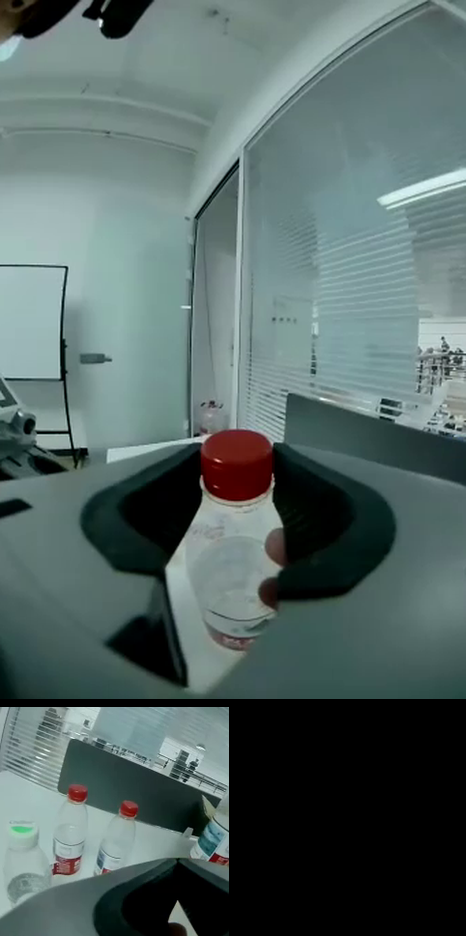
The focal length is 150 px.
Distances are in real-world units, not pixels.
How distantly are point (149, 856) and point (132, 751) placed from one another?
44.5cm

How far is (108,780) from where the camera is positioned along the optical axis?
2.015 ft

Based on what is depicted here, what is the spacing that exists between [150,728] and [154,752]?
0.11 m

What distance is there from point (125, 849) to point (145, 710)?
1.862 feet

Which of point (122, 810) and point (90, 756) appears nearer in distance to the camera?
point (122, 810)

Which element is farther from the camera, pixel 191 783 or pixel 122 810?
pixel 191 783

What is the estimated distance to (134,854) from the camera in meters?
0.51

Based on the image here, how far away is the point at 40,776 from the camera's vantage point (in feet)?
2.25

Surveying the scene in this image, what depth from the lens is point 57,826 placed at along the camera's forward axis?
289mm

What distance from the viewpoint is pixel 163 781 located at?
1.904 feet

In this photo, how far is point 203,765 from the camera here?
0.56 meters

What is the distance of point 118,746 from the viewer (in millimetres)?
604

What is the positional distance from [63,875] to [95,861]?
0.12 metres

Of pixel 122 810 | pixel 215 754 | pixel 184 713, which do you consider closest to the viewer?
pixel 122 810

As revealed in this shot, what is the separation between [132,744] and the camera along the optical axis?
1.926ft

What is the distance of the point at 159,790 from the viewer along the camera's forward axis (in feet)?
1.98

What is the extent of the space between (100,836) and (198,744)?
1.888 ft

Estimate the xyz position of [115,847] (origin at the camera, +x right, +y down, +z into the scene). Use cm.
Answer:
(0.1, 4.9, 29.2)

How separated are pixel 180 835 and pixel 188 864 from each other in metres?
0.66

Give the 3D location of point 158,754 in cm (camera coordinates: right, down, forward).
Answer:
(18.5, -29.8, 58.9)

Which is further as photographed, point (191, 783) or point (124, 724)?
point (191, 783)

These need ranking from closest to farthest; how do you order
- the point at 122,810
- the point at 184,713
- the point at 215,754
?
the point at 122,810, the point at 184,713, the point at 215,754

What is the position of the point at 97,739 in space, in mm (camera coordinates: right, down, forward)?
(-97, -348, 601)
